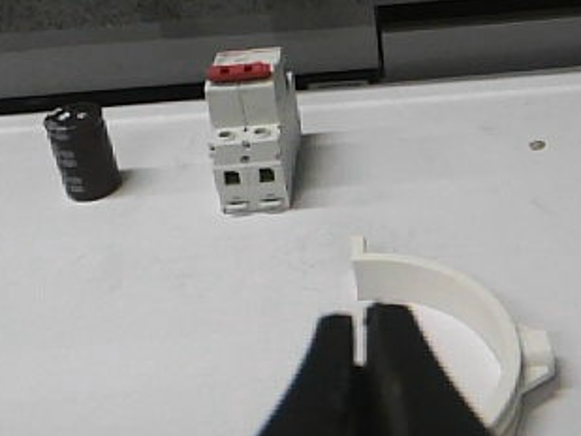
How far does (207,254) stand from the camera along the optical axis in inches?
17.90

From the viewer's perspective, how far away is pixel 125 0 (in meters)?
0.551

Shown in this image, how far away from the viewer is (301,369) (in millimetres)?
97

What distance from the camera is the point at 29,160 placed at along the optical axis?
56.0cm

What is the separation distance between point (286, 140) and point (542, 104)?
0.520 ft

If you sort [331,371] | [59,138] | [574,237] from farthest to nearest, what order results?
[59,138], [574,237], [331,371]

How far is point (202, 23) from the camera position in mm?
576

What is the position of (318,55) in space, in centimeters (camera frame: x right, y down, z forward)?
(1.8, -10.4, 58.4)

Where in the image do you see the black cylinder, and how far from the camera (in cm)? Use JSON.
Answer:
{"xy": [83, 153], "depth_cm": 49.6}

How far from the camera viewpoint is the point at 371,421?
9.6 cm

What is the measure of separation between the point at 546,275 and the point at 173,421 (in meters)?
0.168

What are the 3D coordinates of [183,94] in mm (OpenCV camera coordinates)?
(-71, -82, 614)

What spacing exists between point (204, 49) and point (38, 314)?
22.3 centimetres

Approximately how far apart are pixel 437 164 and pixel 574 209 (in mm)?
82

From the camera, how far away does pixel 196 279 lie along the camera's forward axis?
0.440m

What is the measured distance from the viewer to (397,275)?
39.6cm

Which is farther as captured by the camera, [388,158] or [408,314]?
[388,158]

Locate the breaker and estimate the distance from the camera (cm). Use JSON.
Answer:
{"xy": [252, 132], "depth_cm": 46.0}

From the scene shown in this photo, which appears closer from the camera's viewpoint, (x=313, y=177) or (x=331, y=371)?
(x=331, y=371)
